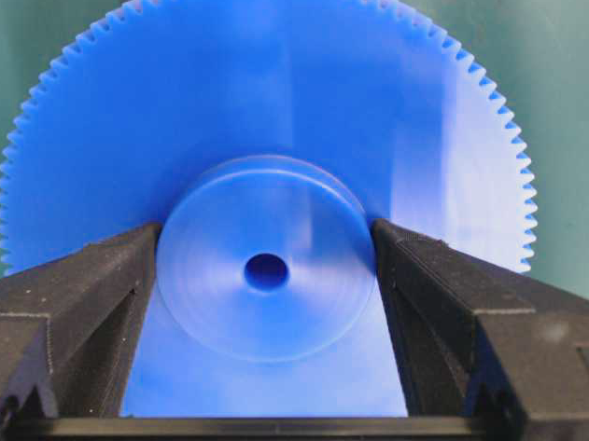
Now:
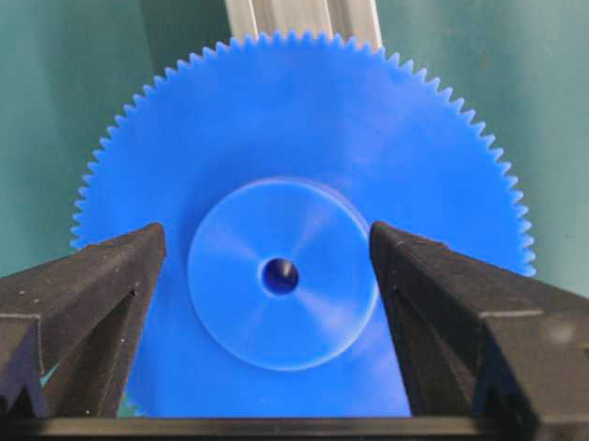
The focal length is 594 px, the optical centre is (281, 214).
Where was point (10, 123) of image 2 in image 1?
out of view
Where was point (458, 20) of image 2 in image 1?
out of view
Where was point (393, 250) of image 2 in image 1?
on the gripper
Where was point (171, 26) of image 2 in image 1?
out of view
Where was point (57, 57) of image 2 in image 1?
out of view
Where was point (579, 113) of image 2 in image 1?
out of view
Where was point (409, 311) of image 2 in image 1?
on the gripper
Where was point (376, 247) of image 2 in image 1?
on the gripper
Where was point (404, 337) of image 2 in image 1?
on the gripper
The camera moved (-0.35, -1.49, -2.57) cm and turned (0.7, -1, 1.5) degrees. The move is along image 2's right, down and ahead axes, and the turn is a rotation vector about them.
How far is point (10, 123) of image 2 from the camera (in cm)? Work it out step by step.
Match in image 1: out of view, so can't triangulate
Estimated depth ~ 27.8 cm
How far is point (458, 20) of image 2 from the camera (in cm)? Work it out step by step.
Match in image 1: out of view, so can't triangulate
Estimated depth ~ 24.7 cm
